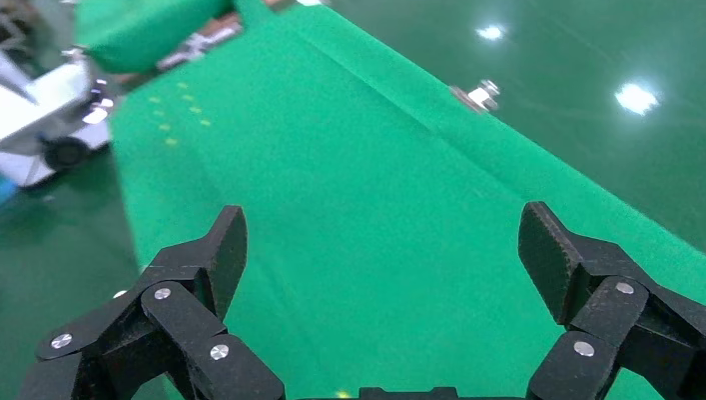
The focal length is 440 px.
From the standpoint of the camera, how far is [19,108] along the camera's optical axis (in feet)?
5.748

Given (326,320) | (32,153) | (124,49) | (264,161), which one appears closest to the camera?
(326,320)

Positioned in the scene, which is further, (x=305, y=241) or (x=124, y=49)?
(x=124, y=49)

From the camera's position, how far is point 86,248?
1.615m

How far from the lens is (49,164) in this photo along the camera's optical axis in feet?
6.132

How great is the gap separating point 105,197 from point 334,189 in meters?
1.461

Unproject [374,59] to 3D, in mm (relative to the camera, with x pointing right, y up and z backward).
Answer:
(42, 270, -833)

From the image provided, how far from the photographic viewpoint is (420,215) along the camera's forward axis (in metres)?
0.594

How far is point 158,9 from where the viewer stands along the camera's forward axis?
1307 millimetres

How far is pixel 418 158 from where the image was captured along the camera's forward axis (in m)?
0.656

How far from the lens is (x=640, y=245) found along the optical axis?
1.570 ft

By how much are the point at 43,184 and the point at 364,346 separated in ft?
6.559

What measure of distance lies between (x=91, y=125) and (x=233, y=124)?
1.411 m

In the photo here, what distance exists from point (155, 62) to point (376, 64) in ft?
2.985

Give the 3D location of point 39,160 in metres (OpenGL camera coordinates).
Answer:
(-1.344, 0.169, -1.858)

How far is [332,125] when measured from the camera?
761 millimetres

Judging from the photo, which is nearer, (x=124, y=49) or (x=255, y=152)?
(x=255, y=152)

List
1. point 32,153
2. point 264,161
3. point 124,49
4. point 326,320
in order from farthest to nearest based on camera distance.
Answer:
point 32,153
point 124,49
point 264,161
point 326,320

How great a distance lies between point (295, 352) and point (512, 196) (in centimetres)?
33.9

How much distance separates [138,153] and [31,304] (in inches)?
41.43

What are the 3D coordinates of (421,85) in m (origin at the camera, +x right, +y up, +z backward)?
(0.119, 0.198, -0.749)

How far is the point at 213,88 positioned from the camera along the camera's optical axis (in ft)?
3.109
